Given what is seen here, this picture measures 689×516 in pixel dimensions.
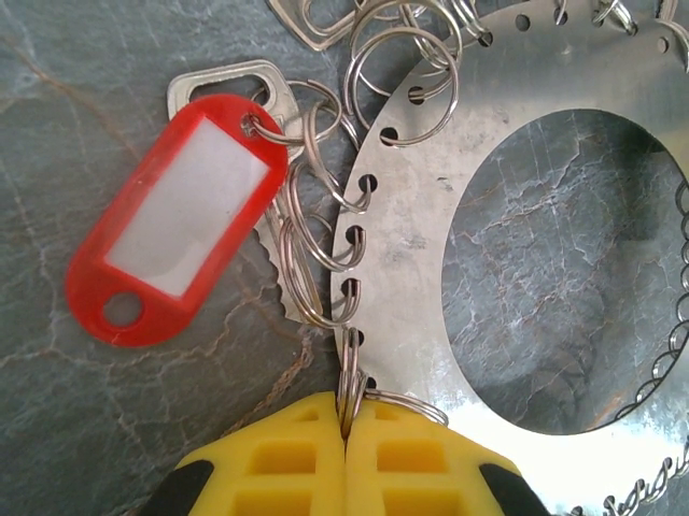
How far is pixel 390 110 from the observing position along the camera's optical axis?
0.095 metres

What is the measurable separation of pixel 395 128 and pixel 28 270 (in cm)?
7.5

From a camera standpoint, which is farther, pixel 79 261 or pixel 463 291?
pixel 463 291

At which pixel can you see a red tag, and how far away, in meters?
(172,220), 0.074 meters

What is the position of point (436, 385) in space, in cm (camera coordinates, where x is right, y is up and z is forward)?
(2.4, -3.1, 10.5)

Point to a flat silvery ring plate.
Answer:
(415, 269)

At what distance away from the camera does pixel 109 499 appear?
0.075 m

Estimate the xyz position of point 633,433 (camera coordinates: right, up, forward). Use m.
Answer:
(0.102, -0.061, 0.145)

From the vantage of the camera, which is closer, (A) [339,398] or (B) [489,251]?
(A) [339,398]

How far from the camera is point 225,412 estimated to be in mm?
84

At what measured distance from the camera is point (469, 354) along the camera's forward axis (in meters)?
0.116

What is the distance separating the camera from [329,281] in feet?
0.303

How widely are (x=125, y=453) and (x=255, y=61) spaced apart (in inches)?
3.01

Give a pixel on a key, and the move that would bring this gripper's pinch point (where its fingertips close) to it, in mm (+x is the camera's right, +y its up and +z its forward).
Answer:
[231, 84], offset (-21, 68, -14)

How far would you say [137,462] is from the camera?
0.077m

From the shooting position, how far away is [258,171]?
0.260 ft

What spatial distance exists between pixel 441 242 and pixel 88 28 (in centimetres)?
8.3

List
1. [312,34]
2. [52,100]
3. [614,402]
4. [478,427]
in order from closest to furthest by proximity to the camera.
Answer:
[52,100], [312,34], [478,427], [614,402]

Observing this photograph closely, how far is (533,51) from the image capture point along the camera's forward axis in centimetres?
11.5

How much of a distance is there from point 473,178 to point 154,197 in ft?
0.258
